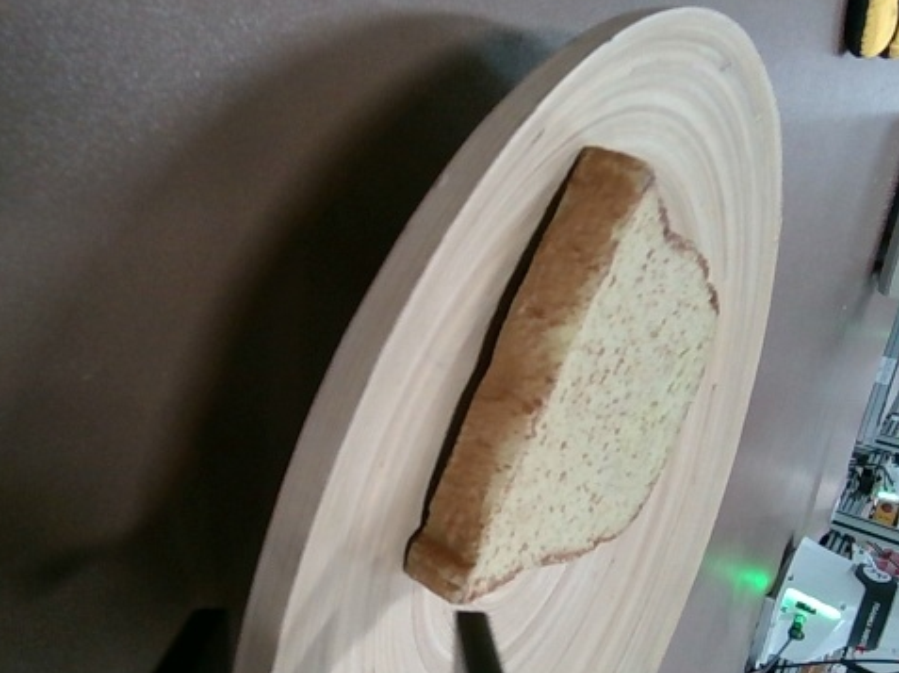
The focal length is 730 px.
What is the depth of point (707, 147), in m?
0.229
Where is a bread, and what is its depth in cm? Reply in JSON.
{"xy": [587, 391], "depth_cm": 20.2}
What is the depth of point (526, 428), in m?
0.183
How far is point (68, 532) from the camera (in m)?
0.135
